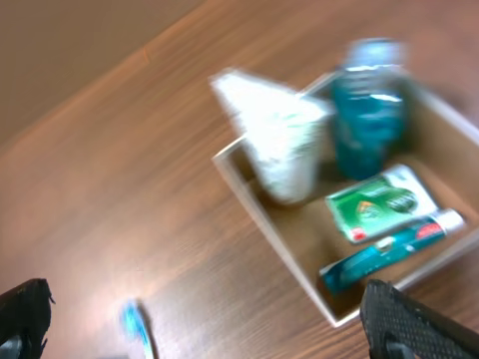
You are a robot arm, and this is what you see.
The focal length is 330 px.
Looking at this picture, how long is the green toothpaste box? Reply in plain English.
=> I'd put the green toothpaste box at 3.6 inches.
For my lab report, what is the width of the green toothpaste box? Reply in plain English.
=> About 2.2 inches, judging by the image.
